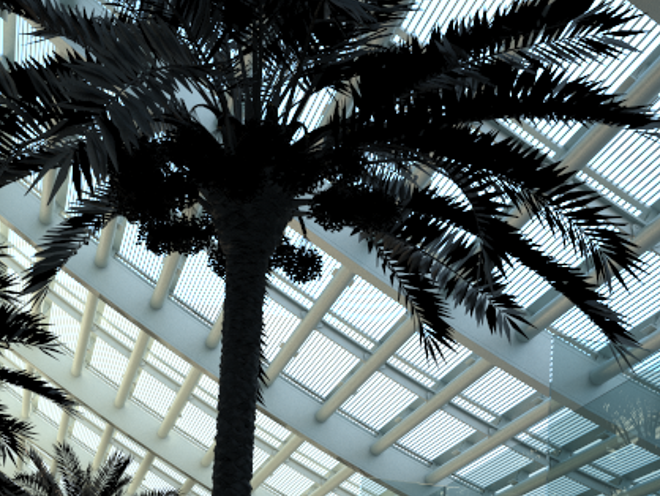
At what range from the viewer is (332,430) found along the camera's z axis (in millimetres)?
20560

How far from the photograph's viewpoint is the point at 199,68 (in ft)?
24.2

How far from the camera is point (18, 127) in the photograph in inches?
304

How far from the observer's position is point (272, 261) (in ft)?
31.0

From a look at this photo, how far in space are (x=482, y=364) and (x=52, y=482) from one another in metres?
13.3

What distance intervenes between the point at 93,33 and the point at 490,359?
24.7 feet

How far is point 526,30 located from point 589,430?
132 inches

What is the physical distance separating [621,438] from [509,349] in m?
9.90

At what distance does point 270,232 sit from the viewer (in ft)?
28.3

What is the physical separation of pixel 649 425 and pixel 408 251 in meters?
4.83

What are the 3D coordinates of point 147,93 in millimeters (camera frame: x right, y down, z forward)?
(-873, -711, 7123)

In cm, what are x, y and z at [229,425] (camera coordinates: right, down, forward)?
(-60, 105, 823)

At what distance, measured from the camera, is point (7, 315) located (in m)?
14.4

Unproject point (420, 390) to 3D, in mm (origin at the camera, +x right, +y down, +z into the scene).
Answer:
(1172, 1829, 17963)

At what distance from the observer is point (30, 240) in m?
20.5

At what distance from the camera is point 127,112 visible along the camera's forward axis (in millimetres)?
7002

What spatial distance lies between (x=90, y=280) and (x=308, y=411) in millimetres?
3620

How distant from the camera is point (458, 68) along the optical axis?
350 inches
